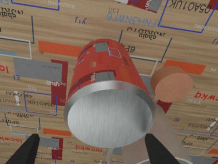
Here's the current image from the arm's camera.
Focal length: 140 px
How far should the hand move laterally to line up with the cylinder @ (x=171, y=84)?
right 10.9 cm
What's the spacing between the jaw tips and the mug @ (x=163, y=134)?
11.9 cm
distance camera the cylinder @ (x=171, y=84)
19.4 cm
